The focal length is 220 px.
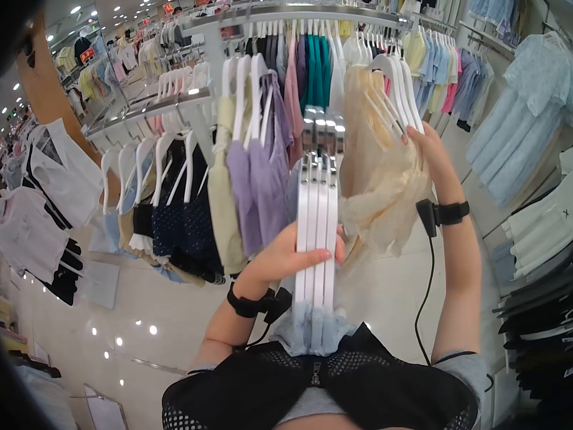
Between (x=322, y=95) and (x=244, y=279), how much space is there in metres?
0.634

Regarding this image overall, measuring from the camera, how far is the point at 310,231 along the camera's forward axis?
266 millimetres

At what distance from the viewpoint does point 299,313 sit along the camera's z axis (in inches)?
10.34

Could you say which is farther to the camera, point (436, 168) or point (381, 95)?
point (381, 95)

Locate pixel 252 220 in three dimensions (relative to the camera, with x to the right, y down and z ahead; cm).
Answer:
(-6.0, 1.1, 38.7)

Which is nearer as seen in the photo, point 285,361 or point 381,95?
point 285,361

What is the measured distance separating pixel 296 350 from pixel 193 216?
1.214ft

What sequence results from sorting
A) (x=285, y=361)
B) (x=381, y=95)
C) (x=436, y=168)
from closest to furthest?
(x=285, y=361), (x=436, y=168), (x=381, y=95)

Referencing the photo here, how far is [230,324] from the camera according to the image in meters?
0.321

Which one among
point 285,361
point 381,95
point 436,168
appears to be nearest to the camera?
point 285,361

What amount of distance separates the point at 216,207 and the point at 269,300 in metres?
0.177

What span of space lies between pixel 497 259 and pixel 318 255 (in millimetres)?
1689

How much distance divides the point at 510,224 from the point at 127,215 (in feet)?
5.884

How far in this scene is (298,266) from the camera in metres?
0.261

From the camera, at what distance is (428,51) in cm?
86.6

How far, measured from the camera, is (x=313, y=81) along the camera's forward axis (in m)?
0.631

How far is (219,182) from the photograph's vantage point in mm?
340

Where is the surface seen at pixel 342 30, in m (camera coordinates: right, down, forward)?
(0.741, -2.719, 2.304)

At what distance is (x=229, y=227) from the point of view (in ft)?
1.233

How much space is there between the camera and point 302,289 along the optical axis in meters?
0.273

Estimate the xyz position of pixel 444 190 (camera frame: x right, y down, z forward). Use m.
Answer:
(0.267, -0.040, 0.302)

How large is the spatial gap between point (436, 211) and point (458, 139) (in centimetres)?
180.9
